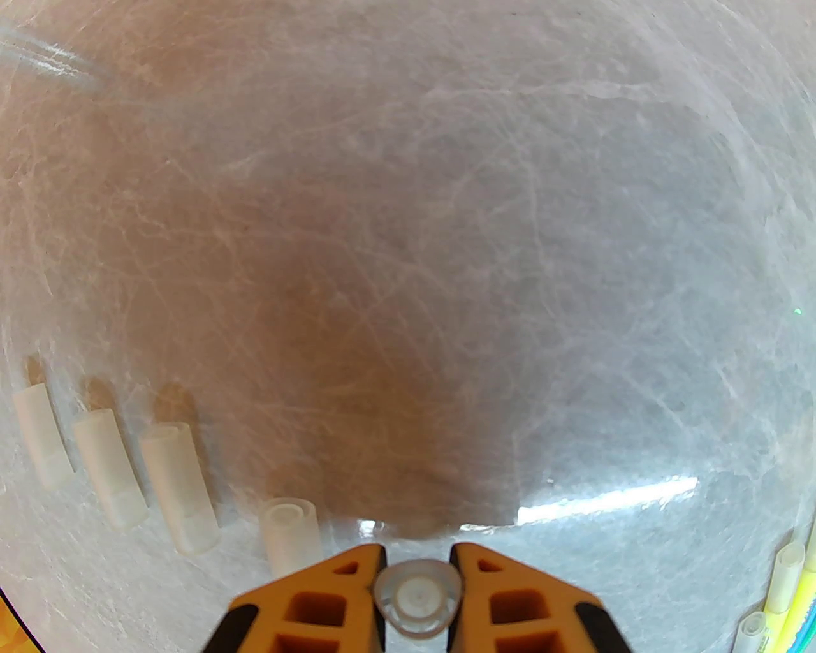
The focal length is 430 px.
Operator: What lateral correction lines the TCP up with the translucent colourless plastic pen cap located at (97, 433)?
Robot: 3.3 in left.
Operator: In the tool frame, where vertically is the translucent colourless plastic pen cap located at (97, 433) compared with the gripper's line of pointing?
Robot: Approximately 0.6 in up.
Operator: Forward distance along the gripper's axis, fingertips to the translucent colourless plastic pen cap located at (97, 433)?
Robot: 0.7 in more.
